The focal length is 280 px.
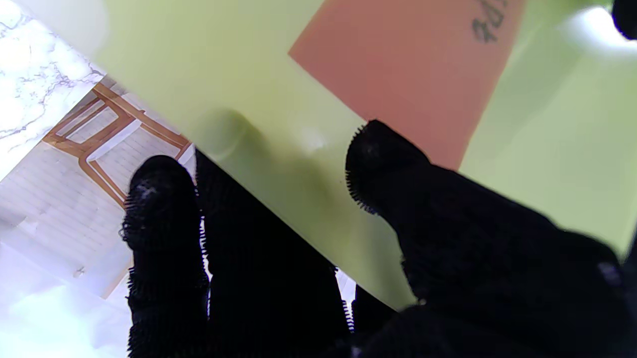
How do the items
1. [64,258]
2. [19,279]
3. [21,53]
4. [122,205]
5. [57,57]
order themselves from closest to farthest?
[21,53]
[57,57]
[19,279]
[64,258]
[122,205]

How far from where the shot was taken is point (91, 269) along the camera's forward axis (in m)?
0.467

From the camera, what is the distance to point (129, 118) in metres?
0.556

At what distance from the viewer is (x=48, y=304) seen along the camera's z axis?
0.412 meters

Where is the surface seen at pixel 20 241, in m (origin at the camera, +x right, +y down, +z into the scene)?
(-0.463, 0.097, 0.406)

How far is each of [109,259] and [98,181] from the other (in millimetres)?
148

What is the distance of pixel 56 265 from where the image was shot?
43.3 centimetres

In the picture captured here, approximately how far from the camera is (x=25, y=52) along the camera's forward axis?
233 mm

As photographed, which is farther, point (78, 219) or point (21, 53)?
point (78, 219)

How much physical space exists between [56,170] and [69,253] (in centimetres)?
14.7

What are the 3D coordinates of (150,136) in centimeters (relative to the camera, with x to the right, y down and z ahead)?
(-35.7, -9.1, 57.5)

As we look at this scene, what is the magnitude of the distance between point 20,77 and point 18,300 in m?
0.351

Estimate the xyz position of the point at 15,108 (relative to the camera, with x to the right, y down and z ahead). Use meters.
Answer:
(-0.305, -0.071, 0.264)

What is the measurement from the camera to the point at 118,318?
46.8 centimetres

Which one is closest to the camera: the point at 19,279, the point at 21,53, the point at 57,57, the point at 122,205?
the point at 21,53

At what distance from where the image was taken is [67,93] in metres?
0.322

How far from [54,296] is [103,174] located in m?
0.218

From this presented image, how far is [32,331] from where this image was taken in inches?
15.25

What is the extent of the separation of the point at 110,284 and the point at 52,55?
1.291ft

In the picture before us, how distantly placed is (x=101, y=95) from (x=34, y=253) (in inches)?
12.05

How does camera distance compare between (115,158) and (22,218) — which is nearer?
(22,218)

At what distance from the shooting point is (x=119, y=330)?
463 mm

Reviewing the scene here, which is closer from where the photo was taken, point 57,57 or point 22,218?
point 57,57
